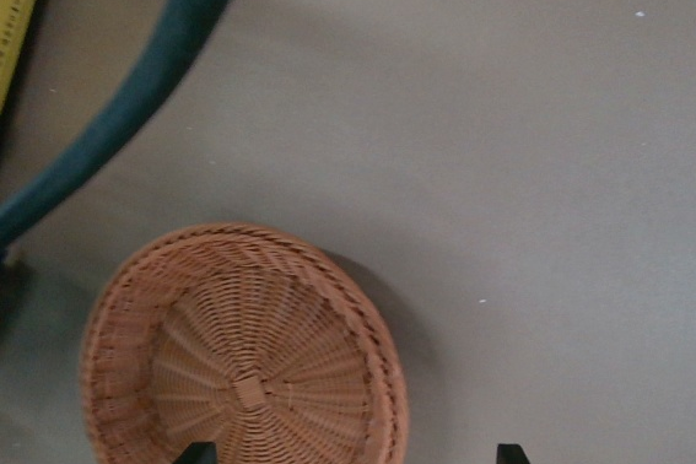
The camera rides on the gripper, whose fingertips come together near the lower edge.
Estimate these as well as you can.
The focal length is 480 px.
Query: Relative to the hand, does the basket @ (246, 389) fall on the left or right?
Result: left
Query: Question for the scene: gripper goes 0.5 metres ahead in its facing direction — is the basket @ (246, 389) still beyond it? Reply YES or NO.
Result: NO
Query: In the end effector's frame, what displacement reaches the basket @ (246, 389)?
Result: 0.119 metres left / 0.072 metres down / 0.250 metres forward
